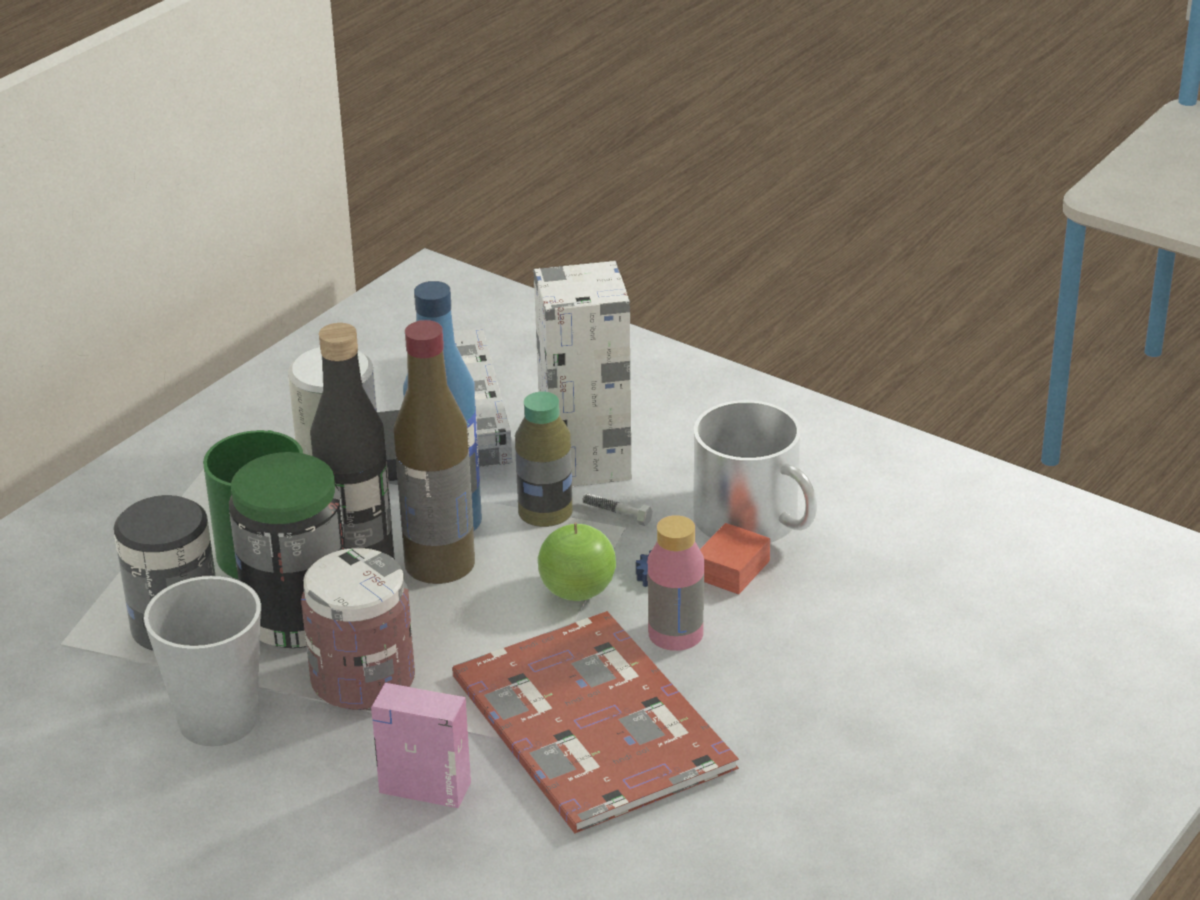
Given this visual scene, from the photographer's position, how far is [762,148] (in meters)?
4.55

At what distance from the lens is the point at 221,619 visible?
5.989ft

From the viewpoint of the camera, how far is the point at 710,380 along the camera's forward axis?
2225 millimetres

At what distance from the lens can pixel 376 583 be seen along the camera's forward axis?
5.917 ft

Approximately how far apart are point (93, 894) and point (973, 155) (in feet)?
10.33

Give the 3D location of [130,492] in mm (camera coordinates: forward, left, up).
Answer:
(2091, 417, -38)

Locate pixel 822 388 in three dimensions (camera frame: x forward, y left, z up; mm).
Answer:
(3850, -364, 101)

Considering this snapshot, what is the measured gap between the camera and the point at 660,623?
1.89 m

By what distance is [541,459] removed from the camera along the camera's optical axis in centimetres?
199.4

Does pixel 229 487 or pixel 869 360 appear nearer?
pixel 229 487

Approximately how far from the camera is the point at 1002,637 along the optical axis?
1.90 metres

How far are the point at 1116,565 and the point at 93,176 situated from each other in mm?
988

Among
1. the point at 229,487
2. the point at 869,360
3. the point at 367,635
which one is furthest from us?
the point at 869,360

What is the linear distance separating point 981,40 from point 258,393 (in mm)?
3042

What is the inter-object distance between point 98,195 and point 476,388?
15.70 inches

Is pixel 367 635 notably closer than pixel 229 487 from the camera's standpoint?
Yes

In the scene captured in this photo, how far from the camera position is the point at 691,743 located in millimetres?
1787

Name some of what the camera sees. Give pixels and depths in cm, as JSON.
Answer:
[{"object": "block", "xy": [734, 558], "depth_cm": 195.5}, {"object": "can", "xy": [160, 552], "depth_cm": 184.0}]
